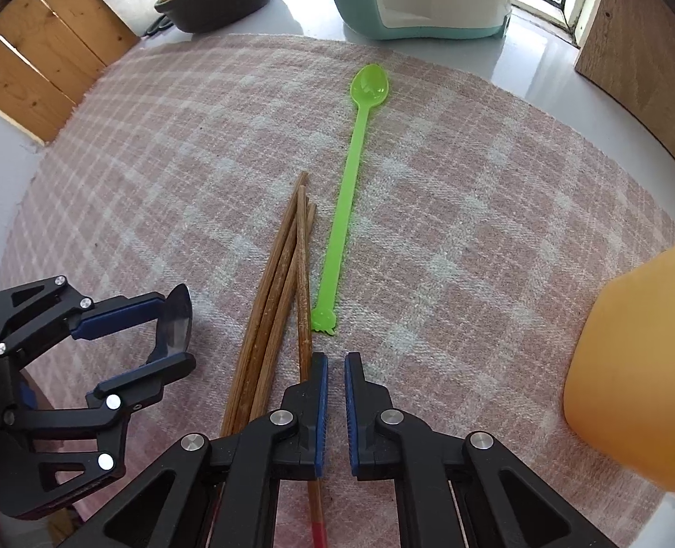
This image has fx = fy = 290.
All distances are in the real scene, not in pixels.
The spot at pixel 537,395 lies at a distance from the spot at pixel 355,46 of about eleven inches.
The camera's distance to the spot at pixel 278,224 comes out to six inches.
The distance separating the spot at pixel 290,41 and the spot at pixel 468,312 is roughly ten inches.
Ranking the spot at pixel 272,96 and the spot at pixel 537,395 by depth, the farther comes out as the spot at pixel 272,96.
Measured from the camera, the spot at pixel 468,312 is five inches away.
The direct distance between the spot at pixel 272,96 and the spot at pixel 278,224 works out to four inches.
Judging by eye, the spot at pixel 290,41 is eight inches from the camera.
